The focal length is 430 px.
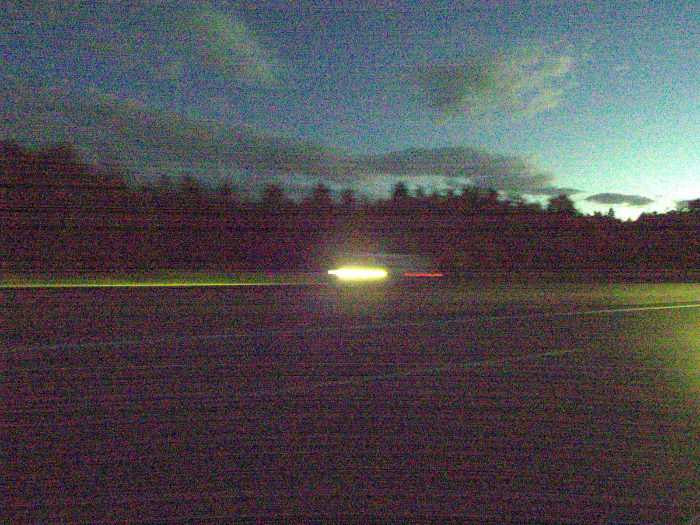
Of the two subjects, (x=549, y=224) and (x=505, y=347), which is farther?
(x=549, y=224)

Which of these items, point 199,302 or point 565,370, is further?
point 199,302

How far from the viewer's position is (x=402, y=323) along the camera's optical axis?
10146 mm

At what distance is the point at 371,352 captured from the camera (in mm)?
7019

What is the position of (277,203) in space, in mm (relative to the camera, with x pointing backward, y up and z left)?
(-65298, 8577, 10916)

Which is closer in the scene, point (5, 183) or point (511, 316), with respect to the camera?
point (511, 316)

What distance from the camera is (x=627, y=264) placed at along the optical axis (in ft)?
227

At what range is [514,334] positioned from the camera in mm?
8899

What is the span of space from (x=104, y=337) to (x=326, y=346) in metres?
3.95

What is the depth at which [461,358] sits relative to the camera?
6607 millimetres

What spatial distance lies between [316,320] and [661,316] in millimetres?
10432

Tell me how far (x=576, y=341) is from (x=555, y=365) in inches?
96.7

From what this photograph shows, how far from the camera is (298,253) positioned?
54.3m

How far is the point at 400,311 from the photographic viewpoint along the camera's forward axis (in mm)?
11588

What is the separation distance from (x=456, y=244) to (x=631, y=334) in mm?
50976

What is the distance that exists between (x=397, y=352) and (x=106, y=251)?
4340 centimetres

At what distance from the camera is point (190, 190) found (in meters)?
57.0

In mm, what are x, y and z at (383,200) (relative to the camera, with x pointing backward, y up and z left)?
(-65237, 9000, -5155)

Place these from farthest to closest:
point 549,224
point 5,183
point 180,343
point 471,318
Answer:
point 549,224 > point 5,183 > point 471,318 > point 180,343

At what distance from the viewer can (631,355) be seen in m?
6.99

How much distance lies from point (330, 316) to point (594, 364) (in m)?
5.91

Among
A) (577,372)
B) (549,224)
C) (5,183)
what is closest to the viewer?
(577,372)

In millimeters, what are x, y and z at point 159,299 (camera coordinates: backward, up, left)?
(-8922, -731, 3888)
